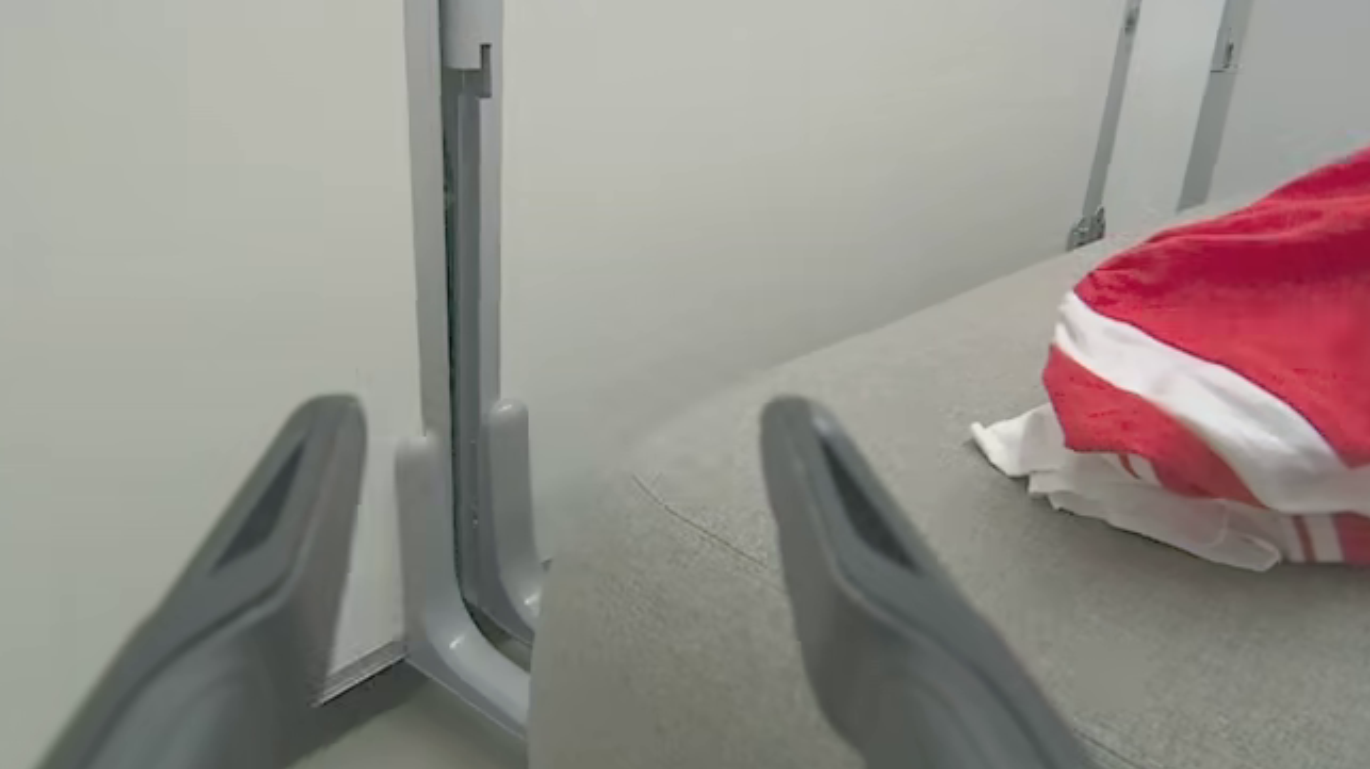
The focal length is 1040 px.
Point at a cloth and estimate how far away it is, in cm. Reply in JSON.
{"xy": [1322, 388], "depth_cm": 33.2}
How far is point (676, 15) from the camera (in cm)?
79.0
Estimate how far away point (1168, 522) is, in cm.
38.9
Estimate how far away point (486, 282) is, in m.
0.739
